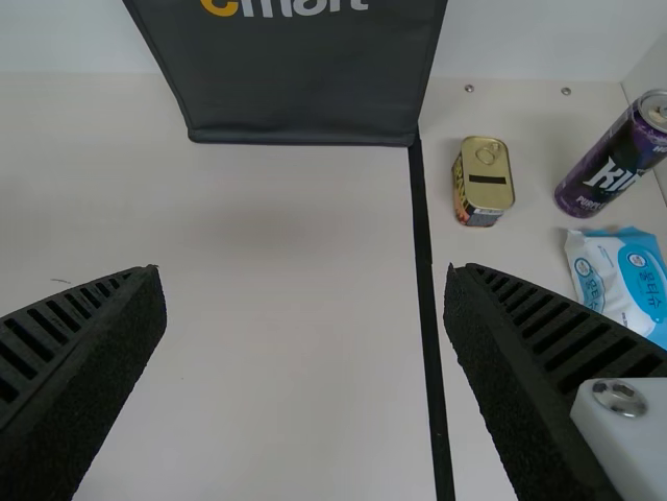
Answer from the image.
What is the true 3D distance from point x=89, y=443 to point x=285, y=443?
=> Measured point to point, point x=89, y=443 and point x=285, y=443 are 34.6 cm apart.
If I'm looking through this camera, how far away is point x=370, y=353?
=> From the viewpoint of this photo, point x=370, y=353 is 42.7 cm away.
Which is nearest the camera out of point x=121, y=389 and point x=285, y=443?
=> Point x=121, y=389 and point x=285, y=443 differ in depth, and the closer of them is point x=121, y=389.
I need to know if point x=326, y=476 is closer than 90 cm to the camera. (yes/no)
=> Yes
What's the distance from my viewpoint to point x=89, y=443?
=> The depth of point x=89, y=443 is 7.6 cm.
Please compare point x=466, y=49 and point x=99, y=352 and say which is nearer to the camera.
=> Of point x=466, y=49 and point x=99, y=352, the lower depth value goes to point x=99, y=352.
